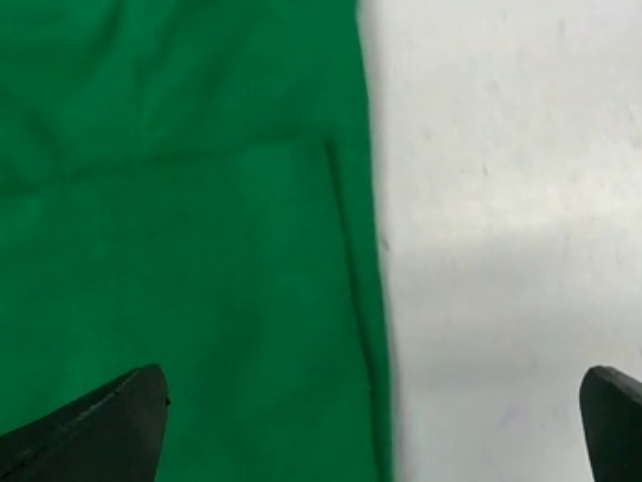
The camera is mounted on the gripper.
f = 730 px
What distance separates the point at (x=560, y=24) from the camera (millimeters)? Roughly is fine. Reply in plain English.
Its depth is about 244 mm.
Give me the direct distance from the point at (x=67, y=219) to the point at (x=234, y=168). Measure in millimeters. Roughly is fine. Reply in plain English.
Somewhere around 64 mm.
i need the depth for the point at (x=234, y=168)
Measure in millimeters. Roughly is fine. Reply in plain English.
The point at (x=234, y=168) sits about 256 mm away.
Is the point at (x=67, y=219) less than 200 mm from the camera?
no
